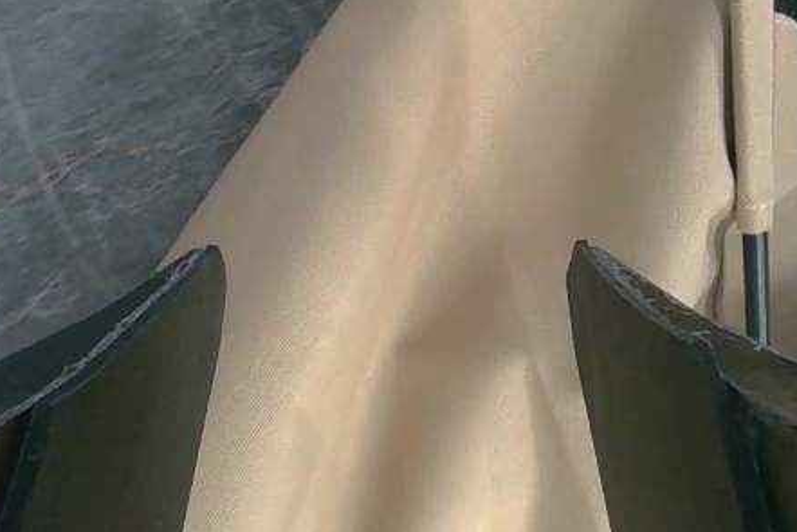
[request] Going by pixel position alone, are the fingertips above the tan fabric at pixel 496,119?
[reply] no
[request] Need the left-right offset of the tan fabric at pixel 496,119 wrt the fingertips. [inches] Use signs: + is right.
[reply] +1.0
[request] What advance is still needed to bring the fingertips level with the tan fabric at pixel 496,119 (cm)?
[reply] 5.6
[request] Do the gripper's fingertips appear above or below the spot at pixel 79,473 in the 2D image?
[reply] above
